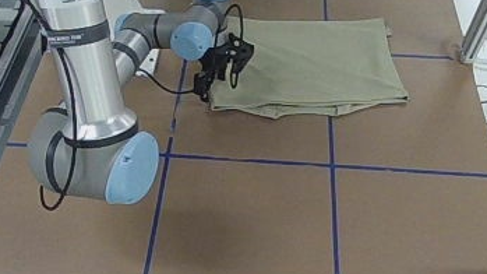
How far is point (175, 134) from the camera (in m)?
1.292
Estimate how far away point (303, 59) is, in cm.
144.0
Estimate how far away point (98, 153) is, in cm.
76.6
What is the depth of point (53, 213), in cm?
115.9
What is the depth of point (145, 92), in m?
1.370
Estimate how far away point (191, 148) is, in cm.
126.3
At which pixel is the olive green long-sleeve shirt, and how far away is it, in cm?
(296, 66), 142.5 cm
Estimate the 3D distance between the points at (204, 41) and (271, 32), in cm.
48.6
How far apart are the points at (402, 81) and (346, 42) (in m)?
0.199
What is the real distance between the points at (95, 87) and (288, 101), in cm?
70.0
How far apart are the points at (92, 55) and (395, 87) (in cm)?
90.1
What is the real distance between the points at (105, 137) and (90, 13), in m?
0.175
